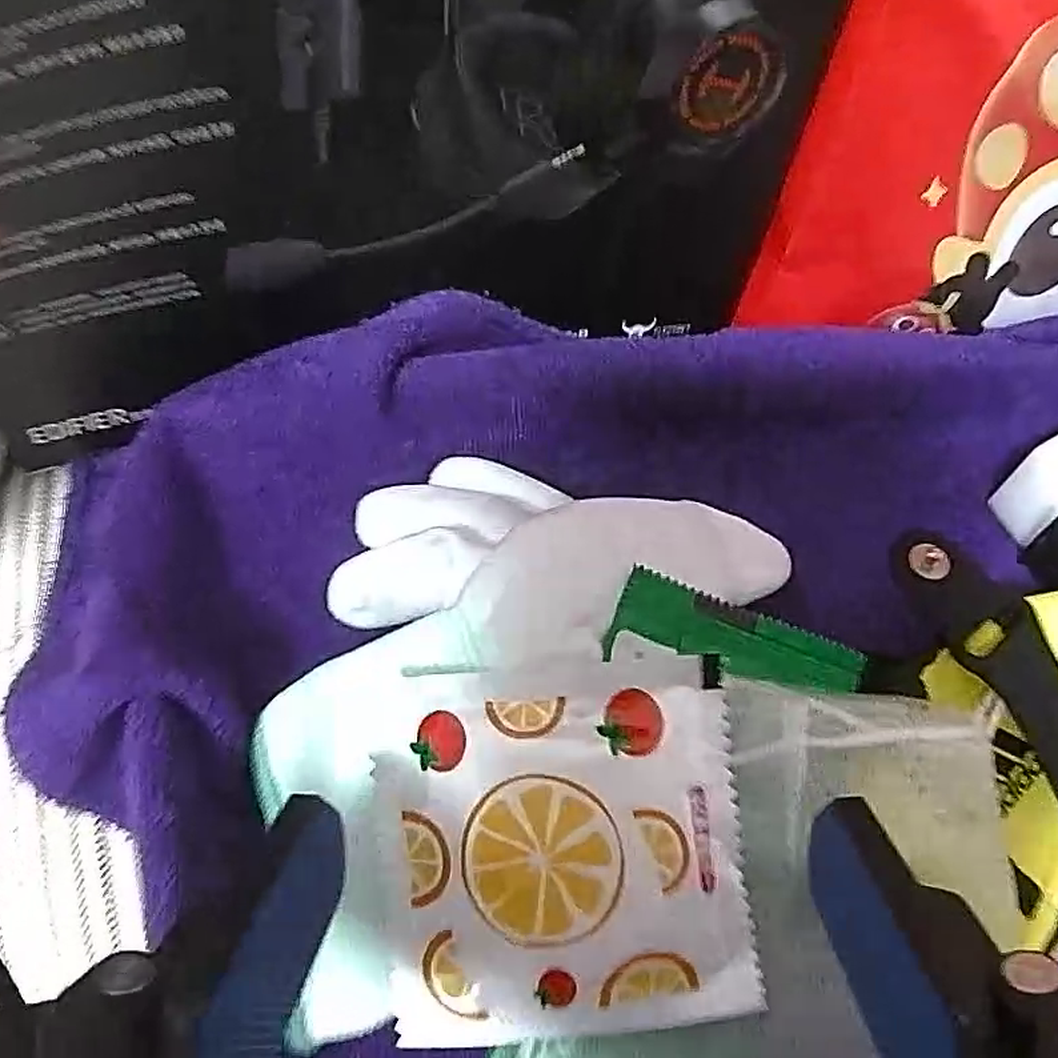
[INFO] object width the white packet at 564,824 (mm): 60
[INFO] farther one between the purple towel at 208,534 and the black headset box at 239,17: purple towel
